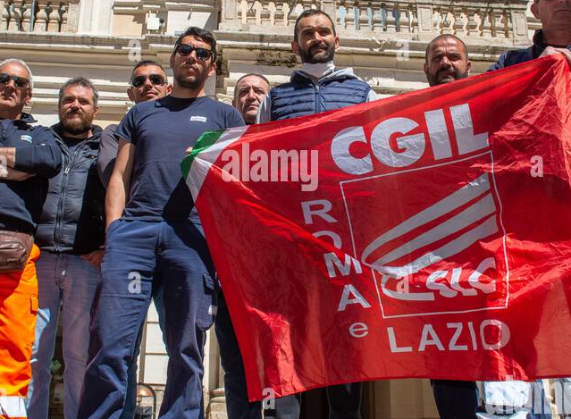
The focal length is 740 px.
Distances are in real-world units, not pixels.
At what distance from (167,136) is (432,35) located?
25.0 feet

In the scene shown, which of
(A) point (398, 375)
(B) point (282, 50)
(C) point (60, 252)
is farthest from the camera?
(B) point (282, 50)

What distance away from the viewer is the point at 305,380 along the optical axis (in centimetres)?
321

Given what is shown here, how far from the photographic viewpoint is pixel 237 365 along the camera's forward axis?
3.81 m

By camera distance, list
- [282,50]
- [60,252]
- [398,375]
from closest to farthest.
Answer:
[398,375] < [60,252] < [282,50]

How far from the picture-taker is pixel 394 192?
353 centimetres

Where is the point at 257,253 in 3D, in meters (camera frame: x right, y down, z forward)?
(-0.13, 0.21, 3.51)

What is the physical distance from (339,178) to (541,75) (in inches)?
41.3

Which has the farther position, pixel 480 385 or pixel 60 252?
pixel 60 252

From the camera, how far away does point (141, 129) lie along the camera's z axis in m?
3.87

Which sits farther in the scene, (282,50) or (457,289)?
(282,50)

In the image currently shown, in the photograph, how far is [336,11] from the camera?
426 inches

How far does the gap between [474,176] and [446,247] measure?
1.20 ft

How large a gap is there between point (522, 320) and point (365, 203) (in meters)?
0.89

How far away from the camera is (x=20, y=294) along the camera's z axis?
3.97 m

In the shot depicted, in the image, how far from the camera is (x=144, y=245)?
11.8ft

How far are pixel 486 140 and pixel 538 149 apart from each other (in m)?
0.24

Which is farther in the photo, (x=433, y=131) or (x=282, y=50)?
(x=282, y=50)

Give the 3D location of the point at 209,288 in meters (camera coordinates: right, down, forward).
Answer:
(-0.38, 0.39, 3.68)

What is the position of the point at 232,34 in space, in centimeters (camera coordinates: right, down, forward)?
(-72, -239, 1015)

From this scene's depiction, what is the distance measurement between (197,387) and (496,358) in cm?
140

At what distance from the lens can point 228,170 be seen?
12.1ft

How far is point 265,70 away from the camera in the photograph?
1029 centimetres
